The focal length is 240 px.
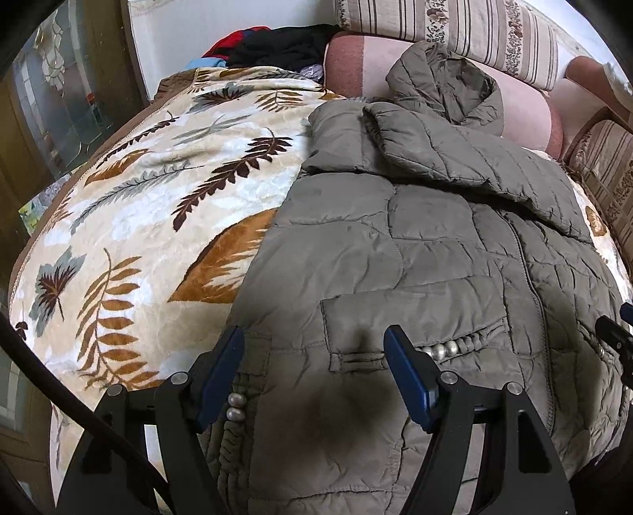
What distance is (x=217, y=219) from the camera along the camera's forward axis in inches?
9.41

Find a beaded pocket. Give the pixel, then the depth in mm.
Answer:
[442,350], 137 mm

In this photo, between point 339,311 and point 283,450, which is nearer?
point 283,450

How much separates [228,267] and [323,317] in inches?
4.01

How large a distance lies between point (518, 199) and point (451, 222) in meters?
0.120

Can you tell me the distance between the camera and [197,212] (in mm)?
245

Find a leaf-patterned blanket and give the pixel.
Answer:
[150,221]

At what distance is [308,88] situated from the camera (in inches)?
19.48

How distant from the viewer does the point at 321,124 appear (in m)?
0.272

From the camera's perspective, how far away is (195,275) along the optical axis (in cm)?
19.6

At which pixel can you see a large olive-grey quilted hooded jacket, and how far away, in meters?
(415,246), 0.186 meters

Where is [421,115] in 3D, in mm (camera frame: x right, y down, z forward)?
(141, -198, 257)

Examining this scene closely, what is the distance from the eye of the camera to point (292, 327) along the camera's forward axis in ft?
0.487

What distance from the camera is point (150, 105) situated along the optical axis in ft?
1.636

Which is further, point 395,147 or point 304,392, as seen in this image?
point 395,147

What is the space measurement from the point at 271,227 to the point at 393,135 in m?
0.153

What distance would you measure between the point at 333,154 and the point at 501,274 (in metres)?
0.203

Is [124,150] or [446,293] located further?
[124,150]

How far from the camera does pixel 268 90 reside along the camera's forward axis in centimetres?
46.8

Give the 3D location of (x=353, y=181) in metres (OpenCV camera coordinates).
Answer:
(0.039, -0.084, 0.232)
